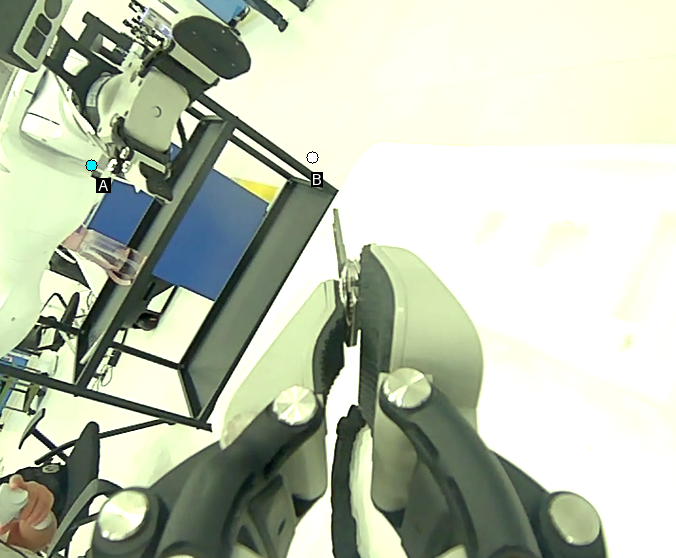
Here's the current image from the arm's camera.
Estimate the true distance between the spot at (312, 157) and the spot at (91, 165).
81.9 in

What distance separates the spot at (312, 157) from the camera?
98.0 in

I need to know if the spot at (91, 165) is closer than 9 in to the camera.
No

